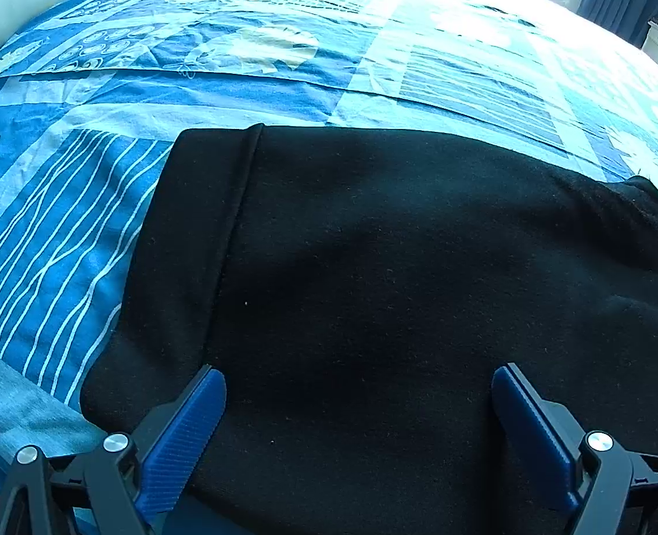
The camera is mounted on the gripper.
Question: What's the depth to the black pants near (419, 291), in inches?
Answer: 5.1 inches

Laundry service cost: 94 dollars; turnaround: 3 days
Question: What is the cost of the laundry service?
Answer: 94 dollars

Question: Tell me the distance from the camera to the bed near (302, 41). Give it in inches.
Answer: 12.3 inches

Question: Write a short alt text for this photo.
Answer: A robot gripper's two jaws reach over a piece of black fabric lying on a blue patterned bedspread.

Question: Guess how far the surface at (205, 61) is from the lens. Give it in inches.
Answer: 11.0 inches

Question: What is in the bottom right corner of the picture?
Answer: It is one of the gripper's jaws, dark with a blue pad.

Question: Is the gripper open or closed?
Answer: The gripper is open, with its two jaws spread well apart.

